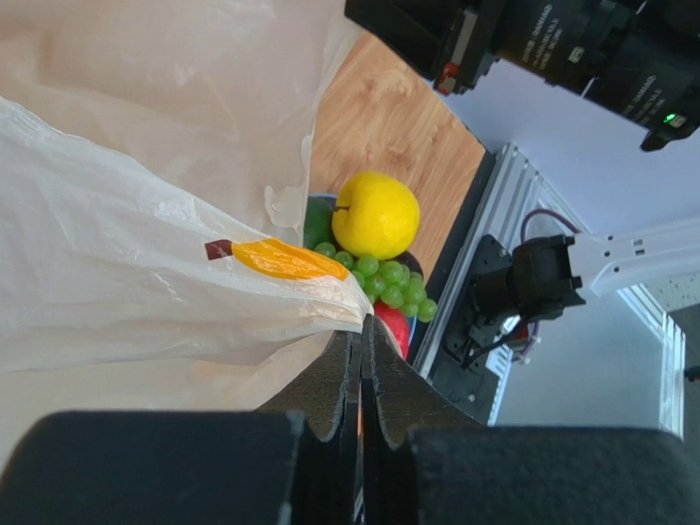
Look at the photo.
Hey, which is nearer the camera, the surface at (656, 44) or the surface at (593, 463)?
The surface at (593, 463).

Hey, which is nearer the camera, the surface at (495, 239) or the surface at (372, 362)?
The surface at (372, 362).

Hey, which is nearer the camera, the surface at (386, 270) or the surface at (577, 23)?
The surface at (577, 23).

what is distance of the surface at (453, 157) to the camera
About 69.1 centimeters.

